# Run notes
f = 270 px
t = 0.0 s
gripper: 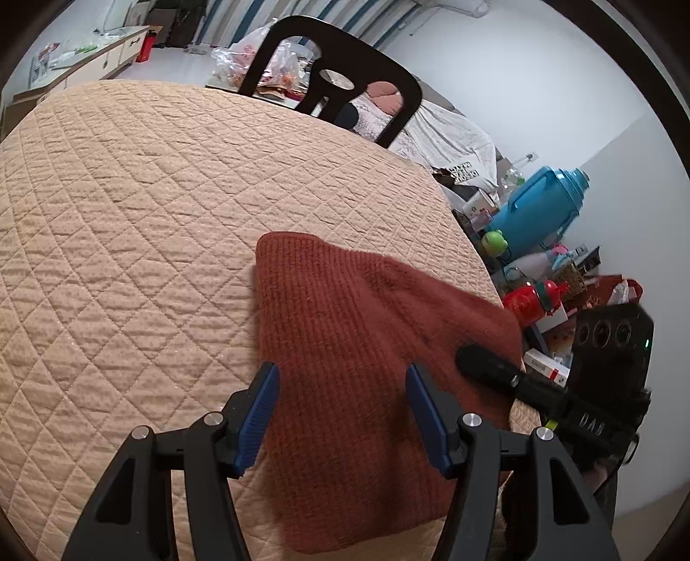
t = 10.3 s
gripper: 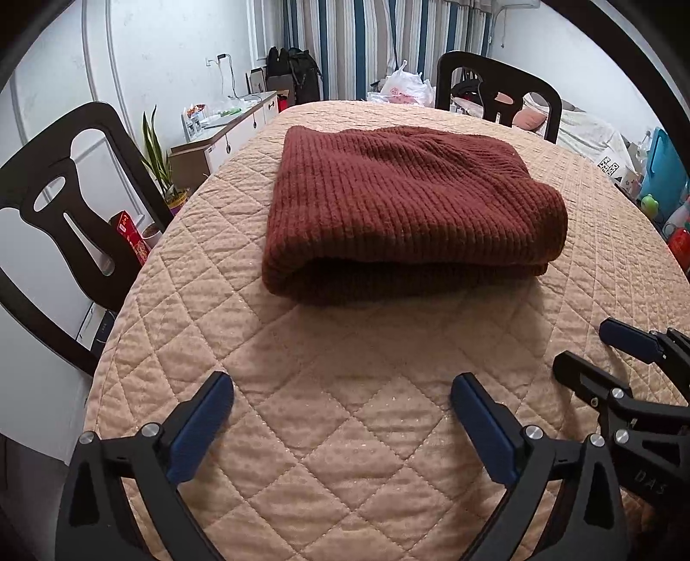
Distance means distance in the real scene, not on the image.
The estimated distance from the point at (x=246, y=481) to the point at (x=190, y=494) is 2.9 cm.
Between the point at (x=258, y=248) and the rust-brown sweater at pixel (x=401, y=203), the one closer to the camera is the rust-brown sweater at pixel (x=401, y=203).
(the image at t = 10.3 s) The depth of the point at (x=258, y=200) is 19.7 cm.
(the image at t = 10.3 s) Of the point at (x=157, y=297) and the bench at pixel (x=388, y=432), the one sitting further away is the point at (x=157, y=297).
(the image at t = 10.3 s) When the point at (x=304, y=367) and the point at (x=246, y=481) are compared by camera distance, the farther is the point at (x=304, y=367).
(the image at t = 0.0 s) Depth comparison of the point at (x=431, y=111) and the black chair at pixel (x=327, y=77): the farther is the point at (x=431, y=111).
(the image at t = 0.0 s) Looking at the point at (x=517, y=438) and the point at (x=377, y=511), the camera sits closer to the point at (x=517, y=438).
